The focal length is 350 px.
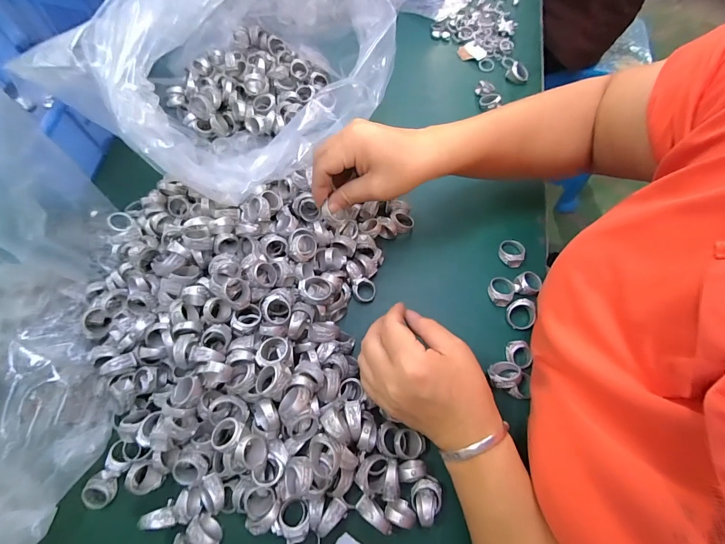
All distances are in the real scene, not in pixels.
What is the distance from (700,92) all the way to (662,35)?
2.058 m

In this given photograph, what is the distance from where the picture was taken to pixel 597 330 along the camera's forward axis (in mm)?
230

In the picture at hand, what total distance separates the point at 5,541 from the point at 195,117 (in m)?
0.416

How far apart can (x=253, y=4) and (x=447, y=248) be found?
410 mm

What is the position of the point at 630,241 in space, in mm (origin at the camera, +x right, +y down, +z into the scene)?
(174, -20, 224)

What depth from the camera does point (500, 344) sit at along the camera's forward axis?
0.338 metres

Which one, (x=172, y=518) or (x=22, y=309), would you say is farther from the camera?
(x=22, y=309)

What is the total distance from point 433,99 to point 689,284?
0.414m

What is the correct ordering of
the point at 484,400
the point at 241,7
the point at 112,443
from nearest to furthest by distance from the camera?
the point at 484,400 → the point at 112,443 → the point at 241,7

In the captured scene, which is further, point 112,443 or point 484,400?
point 112,443

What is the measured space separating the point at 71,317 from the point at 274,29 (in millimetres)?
434

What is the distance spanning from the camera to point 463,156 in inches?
12.07

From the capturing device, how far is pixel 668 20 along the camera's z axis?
1541 mm

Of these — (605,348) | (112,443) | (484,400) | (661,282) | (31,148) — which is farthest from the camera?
(31,148)

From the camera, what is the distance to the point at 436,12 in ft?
1.773

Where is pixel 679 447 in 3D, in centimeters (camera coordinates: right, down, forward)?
(15.2, 8.4, 16.5)

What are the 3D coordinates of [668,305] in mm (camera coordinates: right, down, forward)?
(173, 19, 195)

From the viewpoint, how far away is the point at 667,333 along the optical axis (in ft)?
0.632

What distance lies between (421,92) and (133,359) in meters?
0.490

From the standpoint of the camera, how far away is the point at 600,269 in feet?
0.788

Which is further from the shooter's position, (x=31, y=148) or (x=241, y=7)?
(x=241, y=7)

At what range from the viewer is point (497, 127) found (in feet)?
1.021

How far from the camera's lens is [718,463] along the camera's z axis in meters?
0.136
